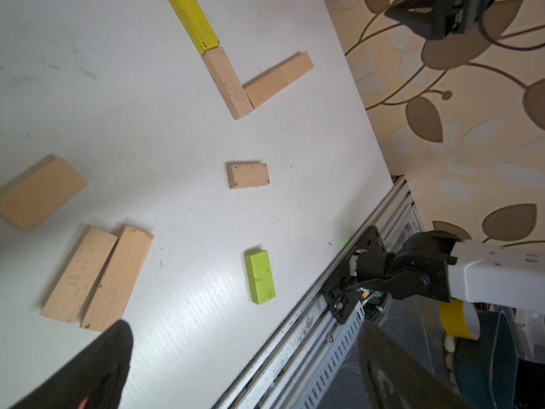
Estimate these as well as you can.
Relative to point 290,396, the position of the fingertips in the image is higher.
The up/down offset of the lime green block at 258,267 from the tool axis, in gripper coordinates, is 0.114 m down.
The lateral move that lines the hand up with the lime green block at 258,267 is 0.018 m right.
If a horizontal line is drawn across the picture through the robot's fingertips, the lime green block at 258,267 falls above it.
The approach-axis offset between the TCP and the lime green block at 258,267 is 0.165 m.
